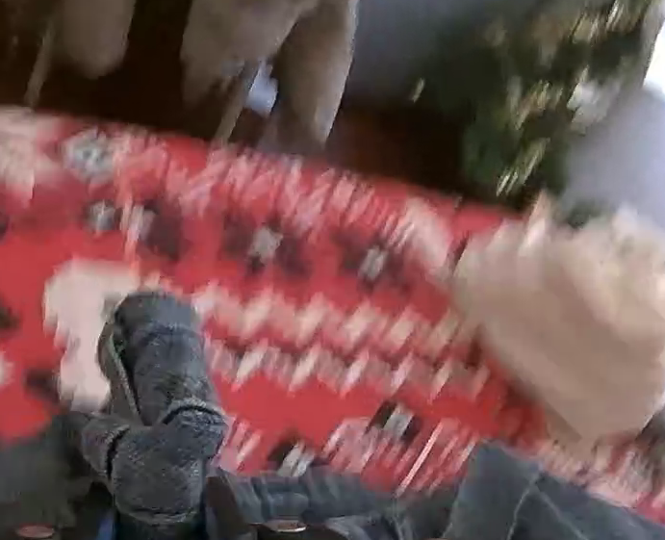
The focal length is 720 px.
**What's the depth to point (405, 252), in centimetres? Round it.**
50

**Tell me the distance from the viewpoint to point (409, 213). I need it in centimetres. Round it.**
54

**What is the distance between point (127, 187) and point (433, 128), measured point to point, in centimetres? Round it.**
148

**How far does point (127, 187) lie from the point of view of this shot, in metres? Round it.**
0.41

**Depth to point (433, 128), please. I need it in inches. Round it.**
71

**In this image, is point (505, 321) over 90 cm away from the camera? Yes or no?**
no

